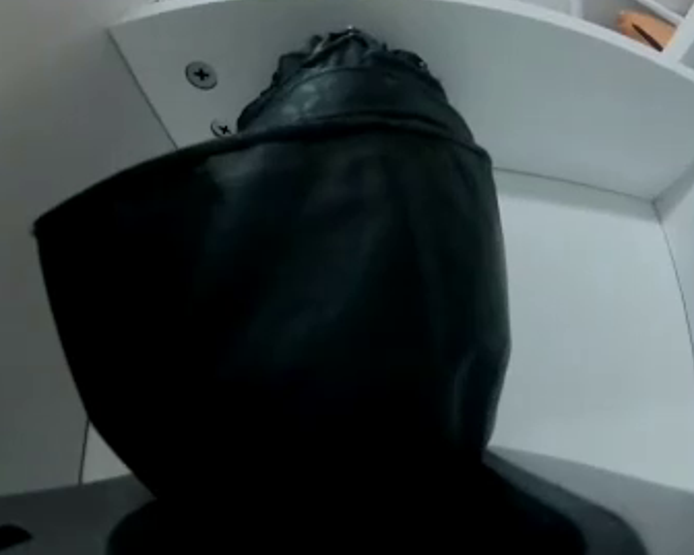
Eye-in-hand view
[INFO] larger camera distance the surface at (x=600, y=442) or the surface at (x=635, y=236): The surface at (x=635, y=236).
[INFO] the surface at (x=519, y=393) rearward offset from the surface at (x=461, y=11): 0.8in.
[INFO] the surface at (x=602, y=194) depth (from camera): 5.3in.
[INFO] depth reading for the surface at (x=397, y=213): 2.8in.
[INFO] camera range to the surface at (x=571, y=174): 5.2in.
